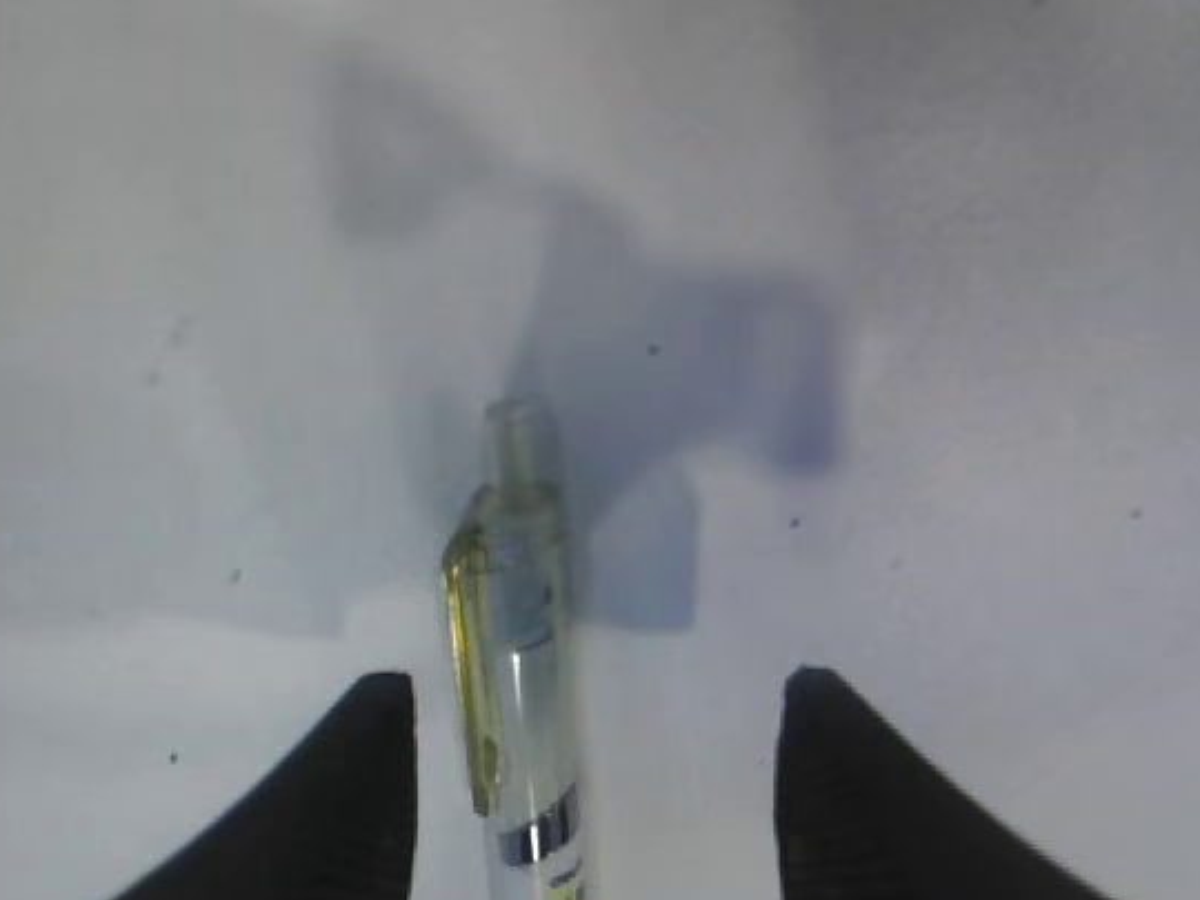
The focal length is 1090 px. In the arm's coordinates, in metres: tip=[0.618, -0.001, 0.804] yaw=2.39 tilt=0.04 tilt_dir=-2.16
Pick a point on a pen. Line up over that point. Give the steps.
Pen: at (525, 723)
Going straight down, the gripper lands at: (596, 637)
Offset right in the image ≈ -0.009 m
Offset up in the image ≈ -0.008 m
Image right, in the arm's axes = (cos(yaw), sin(yaw)) = (cos(2.39), sin(2.39)) = (-0.731, 0.683)
Image up, in the arm's axes = (-sin(yaw), cos(yaw)) = (-0.683, -0.731)
Move = offset right · image right + offset up · image up = -0.009 · (-0.731, 0.683) + (-0.008) · (-0.683, -0.731) = (0.012, 0.000) m
Goal = tip + move = (0.618, -0.001) + (0.012, 0.000) = (0.630, -0.001) m
Distance to move = √(0.012² + 0.000²) = 0.012 m
Lined up to begin with (within 0.02 m)? 0.012 < 0.02, so yes
